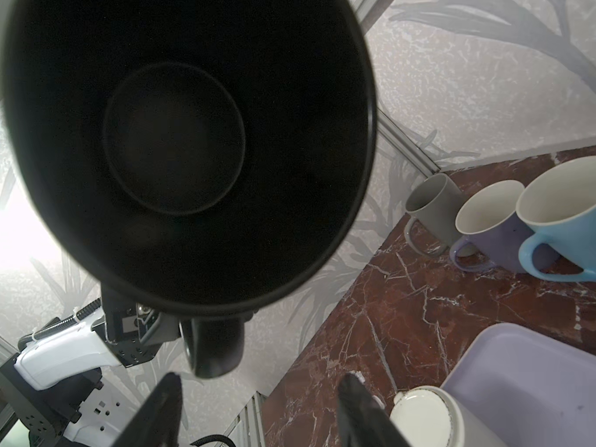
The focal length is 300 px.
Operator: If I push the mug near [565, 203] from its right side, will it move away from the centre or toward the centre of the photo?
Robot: toward the centre
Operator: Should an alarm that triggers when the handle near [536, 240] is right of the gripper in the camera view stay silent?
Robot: no
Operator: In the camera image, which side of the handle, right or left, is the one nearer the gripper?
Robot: left
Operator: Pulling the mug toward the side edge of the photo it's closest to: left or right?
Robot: right
